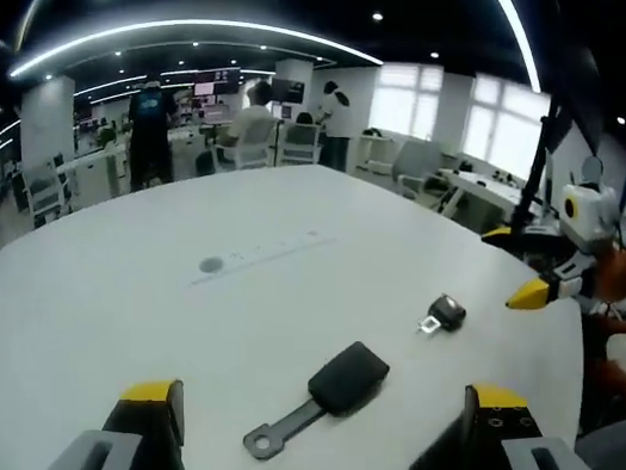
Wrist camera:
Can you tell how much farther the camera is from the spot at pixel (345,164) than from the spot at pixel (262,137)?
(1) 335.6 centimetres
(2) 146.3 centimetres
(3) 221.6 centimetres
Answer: 2
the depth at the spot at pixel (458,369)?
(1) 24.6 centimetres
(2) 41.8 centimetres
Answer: 1
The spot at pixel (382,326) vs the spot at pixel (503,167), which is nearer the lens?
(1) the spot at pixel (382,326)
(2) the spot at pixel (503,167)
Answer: 1
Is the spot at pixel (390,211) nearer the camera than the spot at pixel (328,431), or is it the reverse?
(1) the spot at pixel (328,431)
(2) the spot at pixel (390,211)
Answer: 1
